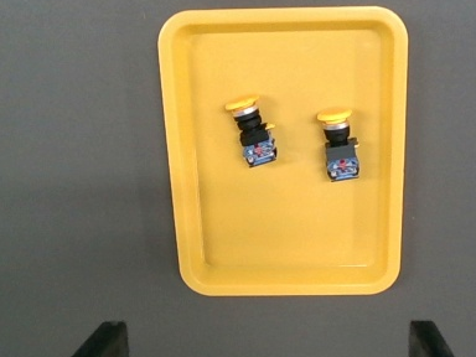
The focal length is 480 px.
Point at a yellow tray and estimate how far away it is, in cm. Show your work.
Pixel: (272, 228)
Opposite edges: (283, 9), (283, 294)
Apparent size = 294 - 9 = 285 px
Physical size ≈ 33.2 cm
Depth = focal length * physical size / apparent size = 480 * 33.2 / 285 = 55.9 cm
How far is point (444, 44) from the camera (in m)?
0.529
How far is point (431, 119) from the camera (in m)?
0.551
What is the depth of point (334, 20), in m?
0.505
